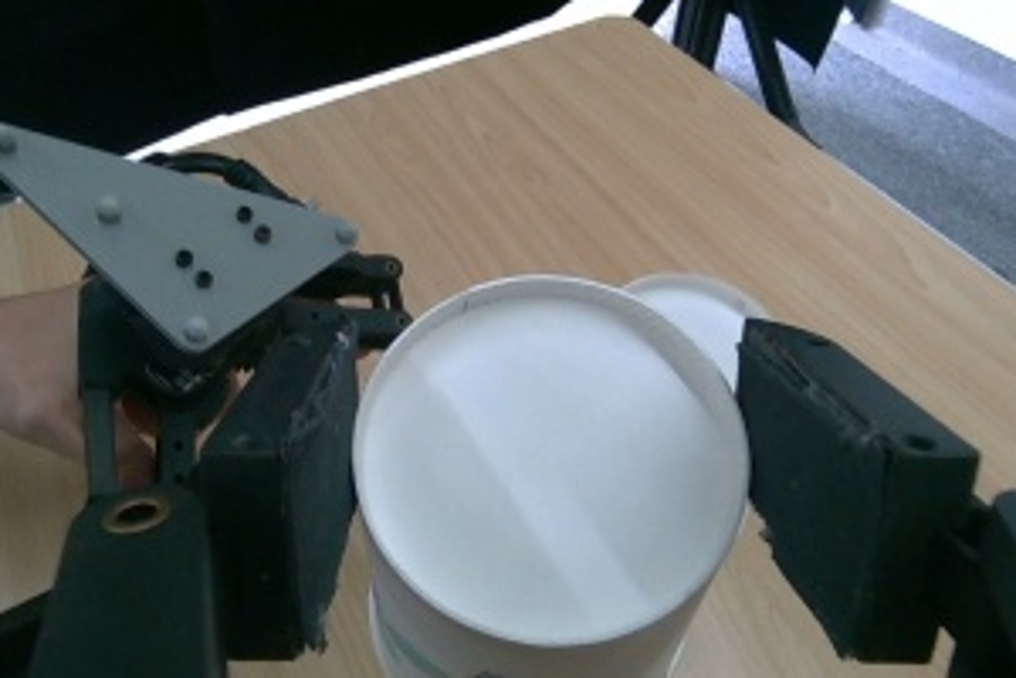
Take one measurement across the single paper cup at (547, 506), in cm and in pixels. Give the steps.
True span ≈ 4.5 cm
Endpoints: (359, 504), (742, 510)
Span in the image = √((742 - 359)² + (510 - 504)²) = 383 px
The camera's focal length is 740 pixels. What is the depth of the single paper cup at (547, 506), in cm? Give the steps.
Depth = focal length · true span / span in the image = 740 · 4.5 / 383 = 8.7 cm
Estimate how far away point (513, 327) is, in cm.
10.3
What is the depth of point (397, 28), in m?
1.434
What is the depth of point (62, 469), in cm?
38.6
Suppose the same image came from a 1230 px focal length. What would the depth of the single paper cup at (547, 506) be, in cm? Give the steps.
Depth = focal length · true span / span in the image = 1230 · 4.5 / 383 = 14.5 cm
